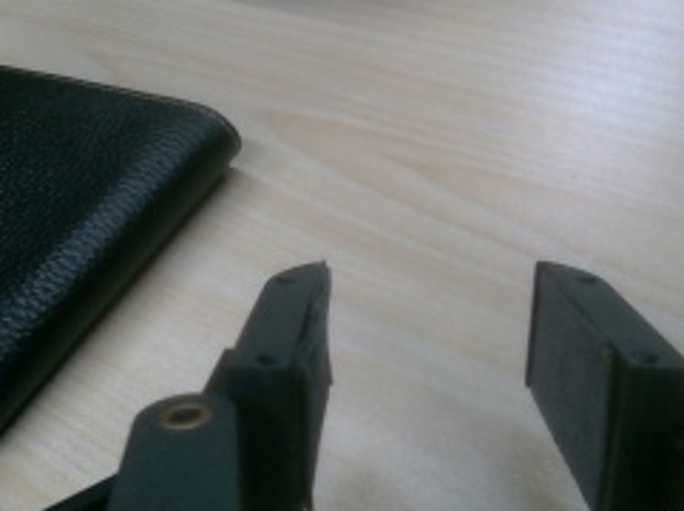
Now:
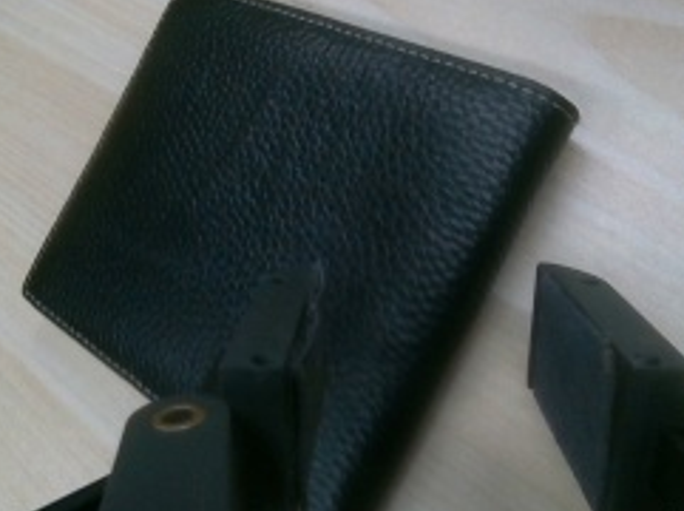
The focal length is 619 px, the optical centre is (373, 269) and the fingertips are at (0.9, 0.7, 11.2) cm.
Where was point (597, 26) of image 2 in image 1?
[272, 116]
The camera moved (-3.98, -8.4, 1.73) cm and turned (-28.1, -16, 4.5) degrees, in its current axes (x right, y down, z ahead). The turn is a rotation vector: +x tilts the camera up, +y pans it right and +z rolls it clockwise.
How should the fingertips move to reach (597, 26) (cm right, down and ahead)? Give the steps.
Same point in image 1: (272, 116)
Lens distortion: small
Without the rotation = (272, 116) rotated by (28.1, 16, -4.5) degrees = (416, -280)
Disparity in y = -280 - 26 = -306 px
Pixels from centre = -280 - 269 = -549 px
Depth = (focal length · move down - pixels from centre · move ahead) / disparity = (619 · (-8.4) - (-549) · 1.73) / (-306) = (-5199.6 - (-949.77)) / (-306) = -4249.83 / (-306) = 13.9 cm
Right of the camera = (x - centre x) · depth / focal length = (597 - 373) · 13.9 / 619 = 5.0 cm
Down from the camera = (y - centre y) · depth / focal length = (26 - 269) · 13.9 / 619 = -5.5 cm
From the fingertips = (right, down, depth) - fingertips = (5.0, -5.5, 13.9) - (0.9, 0.7, 11.2) = (4.1, -6.2, 2.7) cm
Between the fingers? no
